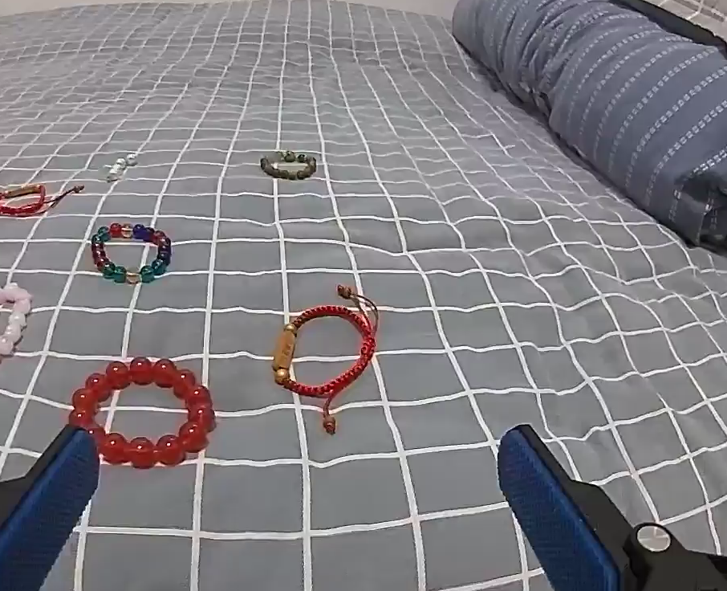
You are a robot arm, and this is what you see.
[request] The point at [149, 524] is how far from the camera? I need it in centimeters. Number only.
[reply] 18.1
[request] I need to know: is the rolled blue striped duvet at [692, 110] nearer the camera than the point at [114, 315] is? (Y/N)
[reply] N
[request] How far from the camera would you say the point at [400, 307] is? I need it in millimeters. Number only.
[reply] 324
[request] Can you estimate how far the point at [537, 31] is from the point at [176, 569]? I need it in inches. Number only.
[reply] 34.0
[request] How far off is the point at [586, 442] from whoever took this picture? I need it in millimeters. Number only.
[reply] 262
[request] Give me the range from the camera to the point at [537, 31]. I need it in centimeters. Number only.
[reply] 71.5
